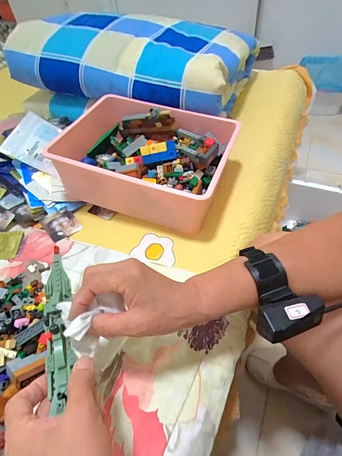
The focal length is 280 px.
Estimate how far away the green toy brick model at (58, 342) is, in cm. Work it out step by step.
Edge pixels: (56, 245), (63, 411)
Actual size ≈ 18.1 cm
Size in pixels = √((63 - 56)² + (411 - 245)²) = 166 px
Distance from the camera = focal length · actual size / size in pixels = 280 · 18.1 / 166 = 30.5 cm
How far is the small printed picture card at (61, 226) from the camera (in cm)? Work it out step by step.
Edge pixels: (46, 233), (74, 215)
Actual size ≈ 6.3 cm
Size in pixels = √((74 - 46)² + (233 - 215)²) = 33 px
Distance from the camera = focal length · actual size / size in pixels = 280 · 6.3 / 33 = 53.5 cm
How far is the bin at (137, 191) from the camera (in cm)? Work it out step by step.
Edge pixels: (49, 143), (213, 195)
Actual size ≈ 34.4 cm
Size in pixels = √((213 - 49)² + (195 - 143)²) = 172 px
Distance from the camera = focal length · actual size / size in pixels = 280 · 34.4 / 172 = 56.0 cm
